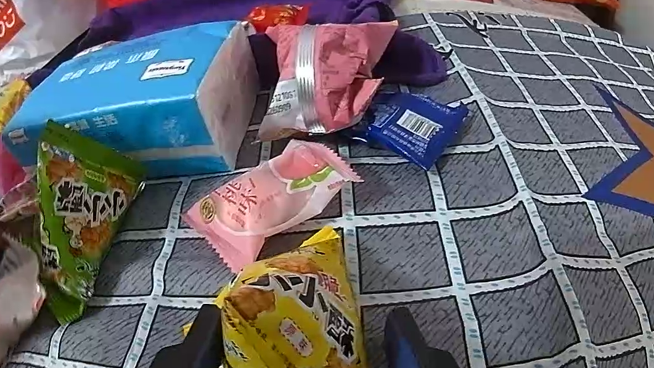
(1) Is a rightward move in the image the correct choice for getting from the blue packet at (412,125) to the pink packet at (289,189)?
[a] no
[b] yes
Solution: [a] no
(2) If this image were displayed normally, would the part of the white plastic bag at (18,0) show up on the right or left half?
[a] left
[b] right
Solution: [a] left
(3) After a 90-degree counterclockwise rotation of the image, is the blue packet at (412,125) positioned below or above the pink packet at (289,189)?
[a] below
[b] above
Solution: [b] above
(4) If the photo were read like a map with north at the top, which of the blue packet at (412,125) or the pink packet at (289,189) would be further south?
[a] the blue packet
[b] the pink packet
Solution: [b] the pink packet
